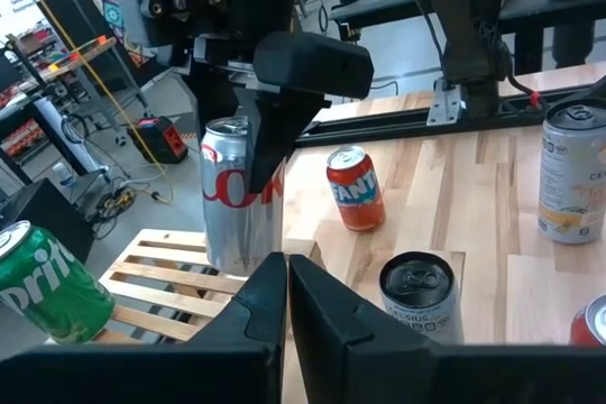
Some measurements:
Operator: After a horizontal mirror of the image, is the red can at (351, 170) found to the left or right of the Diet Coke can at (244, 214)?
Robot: Left
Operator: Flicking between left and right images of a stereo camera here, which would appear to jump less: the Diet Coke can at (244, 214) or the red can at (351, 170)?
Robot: The red can
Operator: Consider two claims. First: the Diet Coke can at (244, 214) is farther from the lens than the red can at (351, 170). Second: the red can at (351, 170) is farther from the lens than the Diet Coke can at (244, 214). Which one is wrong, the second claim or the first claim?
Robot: The first claim
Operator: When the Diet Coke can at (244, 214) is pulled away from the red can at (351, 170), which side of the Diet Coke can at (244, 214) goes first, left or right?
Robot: Left
